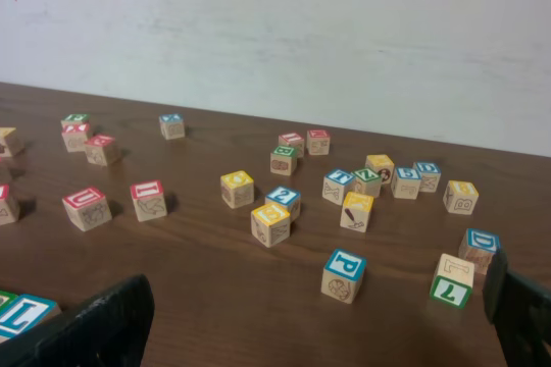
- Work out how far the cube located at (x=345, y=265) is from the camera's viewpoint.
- Somewhere near 28.6 centimeters.
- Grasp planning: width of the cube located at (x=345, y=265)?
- 3.2 centimeters
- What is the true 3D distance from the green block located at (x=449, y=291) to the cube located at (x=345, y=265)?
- Estimated: 9.4 centimeters.
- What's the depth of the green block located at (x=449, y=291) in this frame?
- The depth is 28.8 centimeters.
